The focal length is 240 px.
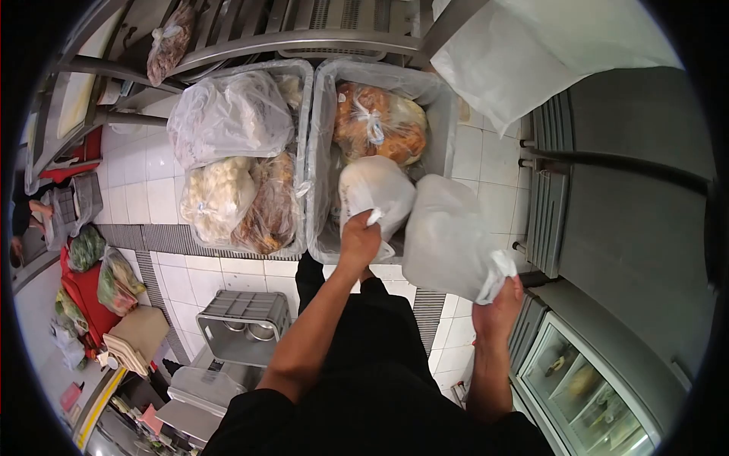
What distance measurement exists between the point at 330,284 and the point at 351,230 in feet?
0.32

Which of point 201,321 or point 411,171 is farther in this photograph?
point 201,321

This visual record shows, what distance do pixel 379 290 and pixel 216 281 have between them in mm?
1066

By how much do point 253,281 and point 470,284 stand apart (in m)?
1.31

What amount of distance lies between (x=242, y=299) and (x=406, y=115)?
126.4 centimetres

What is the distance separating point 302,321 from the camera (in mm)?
362

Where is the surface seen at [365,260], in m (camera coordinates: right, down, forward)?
(-0.001, 0.040, 0.385)

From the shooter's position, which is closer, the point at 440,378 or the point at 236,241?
the point at 236,241

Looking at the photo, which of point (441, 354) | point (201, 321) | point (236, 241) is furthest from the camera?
point (441, 354)

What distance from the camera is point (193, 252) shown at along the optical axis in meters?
1.21

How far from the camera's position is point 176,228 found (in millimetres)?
1151

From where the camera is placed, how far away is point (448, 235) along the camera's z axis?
35.3 centimetres

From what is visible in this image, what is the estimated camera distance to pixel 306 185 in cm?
54.1

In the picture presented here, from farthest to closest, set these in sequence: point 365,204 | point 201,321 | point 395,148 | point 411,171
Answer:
1. point 201,321
2. point 411,171
3. point 395,148
4. point 365,204

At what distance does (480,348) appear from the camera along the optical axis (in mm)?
306

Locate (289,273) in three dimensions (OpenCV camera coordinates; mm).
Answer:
(-443, 218, 1288)

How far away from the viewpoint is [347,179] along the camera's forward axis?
0.54 meters

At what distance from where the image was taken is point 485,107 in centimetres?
42.9

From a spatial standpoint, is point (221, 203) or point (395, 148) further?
point (395, 148)

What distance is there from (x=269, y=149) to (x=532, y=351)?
5.085 feet

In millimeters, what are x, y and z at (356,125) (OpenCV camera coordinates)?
(-25, -292, 574)

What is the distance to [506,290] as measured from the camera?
0.867 ft

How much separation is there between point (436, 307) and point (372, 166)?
1.20 metres
